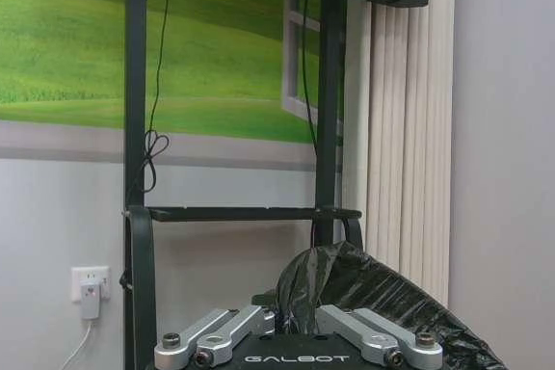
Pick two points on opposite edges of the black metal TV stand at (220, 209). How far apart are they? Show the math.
True size ≈ 54.2 cm
Endpoints: (125, 208), (358, 212)
Apparent size = √((358 - 125)² + (212 - 208)²) = 233 px
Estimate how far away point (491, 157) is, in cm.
114.7
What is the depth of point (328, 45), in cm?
104.3
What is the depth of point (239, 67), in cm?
106.7
